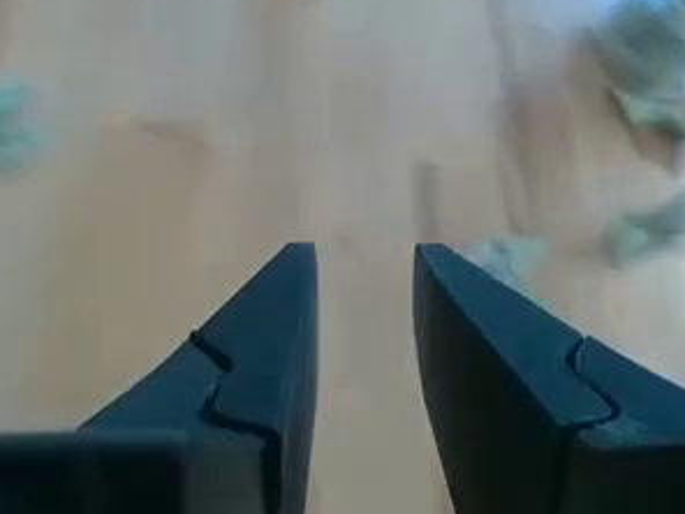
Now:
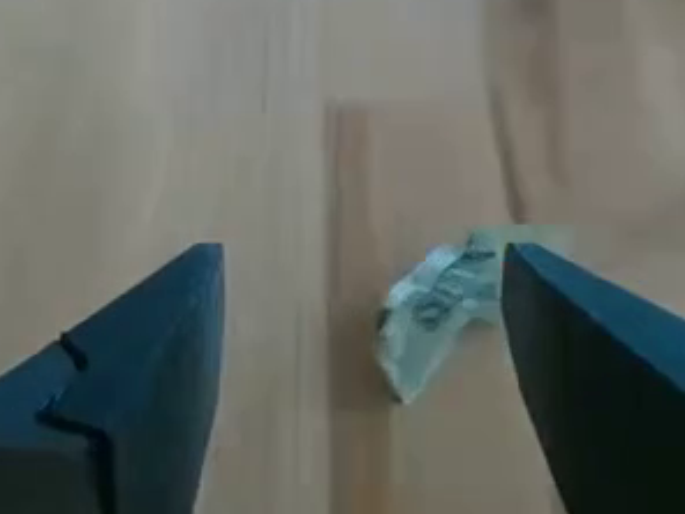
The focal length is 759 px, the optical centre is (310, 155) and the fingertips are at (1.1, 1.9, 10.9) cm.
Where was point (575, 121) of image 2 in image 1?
[543, 187]
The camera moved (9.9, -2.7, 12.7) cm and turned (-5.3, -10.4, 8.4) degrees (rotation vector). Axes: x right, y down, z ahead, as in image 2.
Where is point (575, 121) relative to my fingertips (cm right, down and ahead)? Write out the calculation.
In image 1: (543, 187)
Lens distortion: small
Without the rotation = (543, 187) rotated by (5.3, 10.4, -8.4) degrees = (702, 69)
Parallax in x = 702 - 575 = 127 px
Pixels from centre = 702 - 310 = 392 px
Depth = (focal length * move right - pixels from centre * move ahead) / parallax = (759 * 9.9 - 392 * 12.7) / 127 = (7514.1 - 4978.4) / 127 = 2535.7 / 127 = 20.0 cm
Right of the camera = (x - centre x) * depth / focal length = (575 - 310) * 20.0 / 759 = 7.0 cm
Down from the camera = (y - centre y) * depth / focal length = (121 - 155) * 20.0 / 759 = -0.9 cm
From the fingertips = (right, down, depth) - fingertips = (7.0, -0.9, 20.0) - (1.1, 1.9, 10.9) = (5.9, -2.8, 9.1) cm
Between the fingers? no
